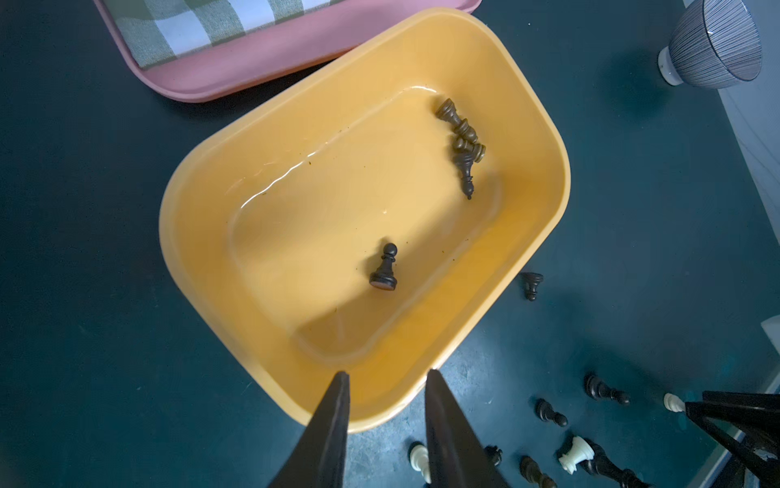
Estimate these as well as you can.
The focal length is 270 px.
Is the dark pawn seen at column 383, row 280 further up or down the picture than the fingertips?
up
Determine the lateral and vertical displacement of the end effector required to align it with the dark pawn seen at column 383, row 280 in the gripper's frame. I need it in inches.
0.1 in to the left, 1.2 in down
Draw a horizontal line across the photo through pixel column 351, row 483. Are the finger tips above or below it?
above
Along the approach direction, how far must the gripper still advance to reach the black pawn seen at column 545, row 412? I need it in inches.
3.4 in
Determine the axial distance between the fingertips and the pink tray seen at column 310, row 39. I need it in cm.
19.1 cm
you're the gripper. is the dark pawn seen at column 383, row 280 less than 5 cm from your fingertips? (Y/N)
N
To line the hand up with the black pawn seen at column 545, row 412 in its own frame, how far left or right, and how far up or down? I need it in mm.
140 mm to the right, 149 mm down
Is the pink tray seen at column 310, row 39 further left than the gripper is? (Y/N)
Y
